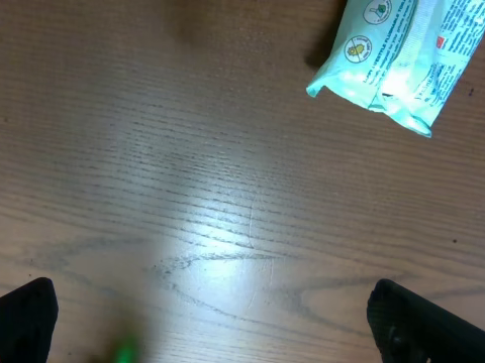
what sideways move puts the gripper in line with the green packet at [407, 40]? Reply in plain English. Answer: The side offset from the fingertips to the green packet works out to 9.9 cm to the right.
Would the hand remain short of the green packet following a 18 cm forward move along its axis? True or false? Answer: False
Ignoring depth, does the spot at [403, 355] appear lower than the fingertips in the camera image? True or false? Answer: True.
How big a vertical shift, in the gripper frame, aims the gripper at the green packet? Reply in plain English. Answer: The end-effector-frame vertical offset from the gripper line to the green packet comes out to 6.4 cm up.
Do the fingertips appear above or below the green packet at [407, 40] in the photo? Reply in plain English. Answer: The fingertips appear below the green packet at [407, 40] in the photo.
